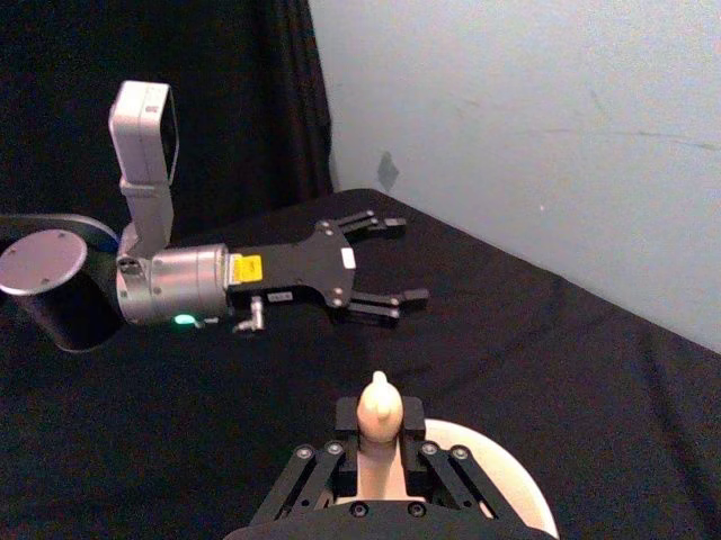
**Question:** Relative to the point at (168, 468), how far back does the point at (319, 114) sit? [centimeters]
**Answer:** 55.1

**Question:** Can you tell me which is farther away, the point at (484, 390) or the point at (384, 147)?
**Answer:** point at (384, 147)

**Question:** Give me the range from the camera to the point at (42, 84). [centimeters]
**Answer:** 71.4

